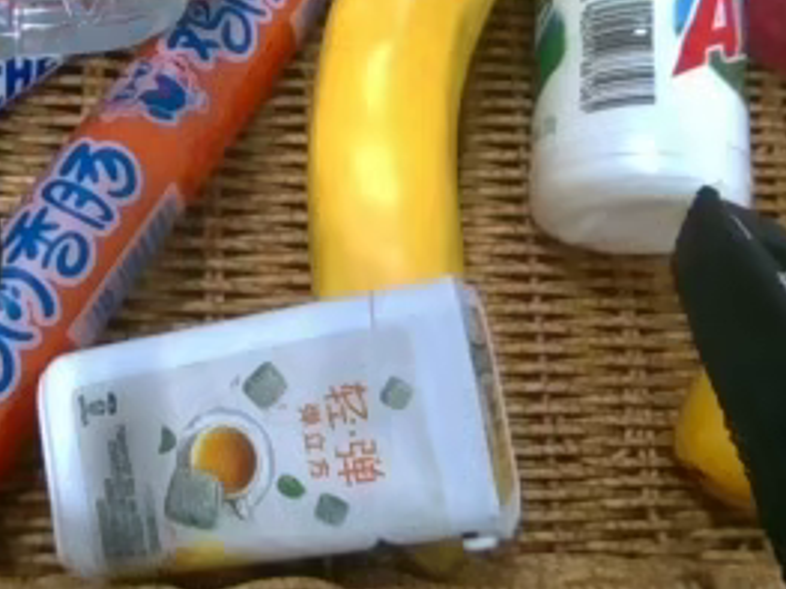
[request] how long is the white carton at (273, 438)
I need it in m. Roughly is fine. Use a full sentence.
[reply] The span of the white carton at (273, 438) along its longest direction is 0.08 metres.
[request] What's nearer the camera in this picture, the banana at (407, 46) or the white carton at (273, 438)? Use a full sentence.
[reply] Of the banana at (407, 46) and the white carton at (273, 438), nearest the camera position is the white carton.
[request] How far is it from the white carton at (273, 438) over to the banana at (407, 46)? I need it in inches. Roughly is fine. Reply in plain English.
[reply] Straight-line distance, the white carton at (273, 438) to the banana at (407, 46): 4 inches.
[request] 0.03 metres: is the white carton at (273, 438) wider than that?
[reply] yes
